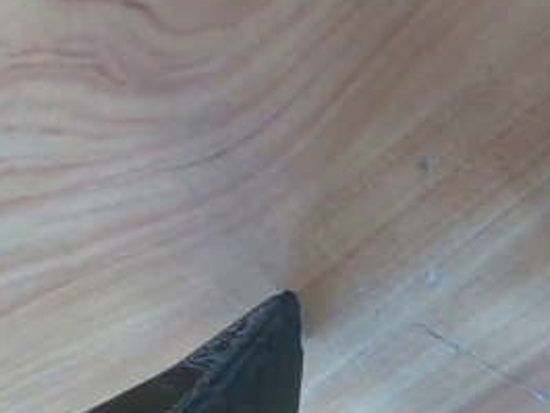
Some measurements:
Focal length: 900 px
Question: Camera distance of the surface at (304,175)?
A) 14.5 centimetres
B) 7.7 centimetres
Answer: A

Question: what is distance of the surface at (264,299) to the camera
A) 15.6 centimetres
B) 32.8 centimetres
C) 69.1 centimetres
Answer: A

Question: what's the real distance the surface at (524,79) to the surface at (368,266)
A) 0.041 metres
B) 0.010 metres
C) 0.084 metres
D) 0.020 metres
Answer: A

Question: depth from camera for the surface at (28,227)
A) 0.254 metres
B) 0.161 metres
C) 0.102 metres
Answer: B

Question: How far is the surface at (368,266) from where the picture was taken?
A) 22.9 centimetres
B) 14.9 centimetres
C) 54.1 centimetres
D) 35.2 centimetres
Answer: B

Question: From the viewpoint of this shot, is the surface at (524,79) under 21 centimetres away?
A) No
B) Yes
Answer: B

